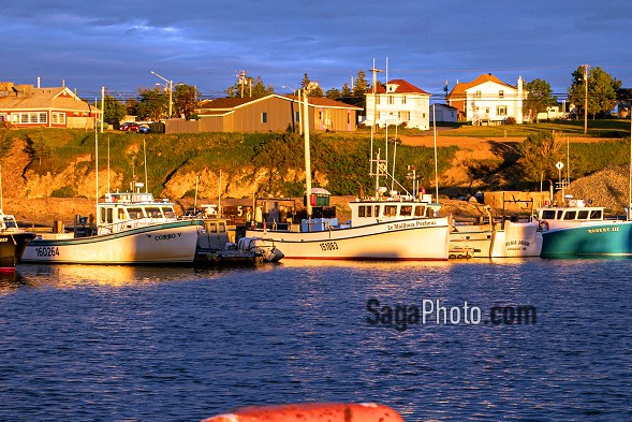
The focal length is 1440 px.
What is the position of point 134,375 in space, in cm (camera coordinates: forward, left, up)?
(3120, 387, -353)

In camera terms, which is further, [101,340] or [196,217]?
[196,217]

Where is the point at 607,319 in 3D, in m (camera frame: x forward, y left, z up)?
(45.60, -9.36, -3.46)

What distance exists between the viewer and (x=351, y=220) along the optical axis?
80146 mm

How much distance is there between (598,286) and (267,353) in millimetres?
30541

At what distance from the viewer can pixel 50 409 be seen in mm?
25718

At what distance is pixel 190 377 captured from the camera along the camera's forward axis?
101 feet

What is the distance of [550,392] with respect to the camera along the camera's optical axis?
27.3 m

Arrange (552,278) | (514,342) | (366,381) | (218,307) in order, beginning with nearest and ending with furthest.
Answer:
(366,381) < (514,342) < (218,307) < (552,278)

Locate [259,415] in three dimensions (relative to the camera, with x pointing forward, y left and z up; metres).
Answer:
(3.82, 0.15, -0.54)

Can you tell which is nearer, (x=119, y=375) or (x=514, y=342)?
(x=119, y=375)

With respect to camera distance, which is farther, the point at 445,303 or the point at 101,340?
the point at 445,303

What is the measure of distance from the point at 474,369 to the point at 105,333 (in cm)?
1395

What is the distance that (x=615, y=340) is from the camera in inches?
1500

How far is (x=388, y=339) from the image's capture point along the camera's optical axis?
39.9m

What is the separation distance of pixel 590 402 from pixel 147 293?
3503cm

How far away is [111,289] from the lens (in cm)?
6155

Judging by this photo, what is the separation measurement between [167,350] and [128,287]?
26.7 metres

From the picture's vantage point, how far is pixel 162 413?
24948mm

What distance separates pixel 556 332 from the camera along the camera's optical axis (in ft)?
136

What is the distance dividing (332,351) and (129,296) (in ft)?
72.3

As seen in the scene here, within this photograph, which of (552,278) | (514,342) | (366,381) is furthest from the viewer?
(552,278)

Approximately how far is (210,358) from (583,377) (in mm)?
9494
